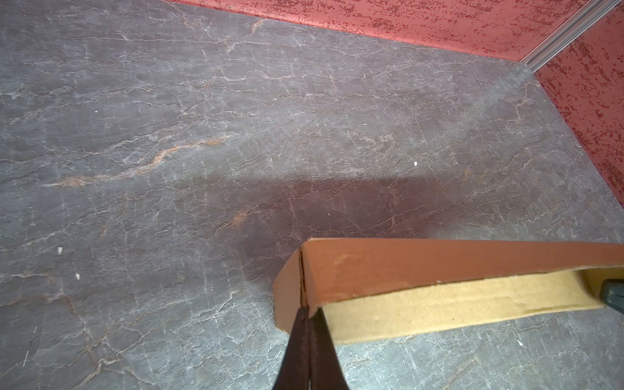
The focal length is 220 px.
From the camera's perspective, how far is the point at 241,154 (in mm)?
279

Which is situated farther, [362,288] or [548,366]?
[548,366]

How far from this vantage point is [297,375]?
0.061 metres

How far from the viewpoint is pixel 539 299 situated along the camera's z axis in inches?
5.10

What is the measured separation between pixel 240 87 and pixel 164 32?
140mm

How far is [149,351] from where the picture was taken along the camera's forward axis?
0.188m

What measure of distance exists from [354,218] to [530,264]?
0.169 metres

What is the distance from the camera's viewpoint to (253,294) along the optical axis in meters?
0.223

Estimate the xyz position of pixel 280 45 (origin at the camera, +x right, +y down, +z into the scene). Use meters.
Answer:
(-0.049, -0.237, 0.375)

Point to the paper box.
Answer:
(422, 270)

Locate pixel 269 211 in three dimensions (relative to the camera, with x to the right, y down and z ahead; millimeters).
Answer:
(-47, 19, 260)

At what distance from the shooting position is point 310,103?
0.340 m

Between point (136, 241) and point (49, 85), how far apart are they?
21.3 centimetres

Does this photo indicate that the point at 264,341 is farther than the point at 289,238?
No

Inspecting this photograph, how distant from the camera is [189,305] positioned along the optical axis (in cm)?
20.7

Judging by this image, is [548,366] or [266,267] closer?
[266,267]

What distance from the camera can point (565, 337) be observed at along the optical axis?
29.0 cm

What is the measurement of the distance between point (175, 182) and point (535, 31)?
83.2 centimetres
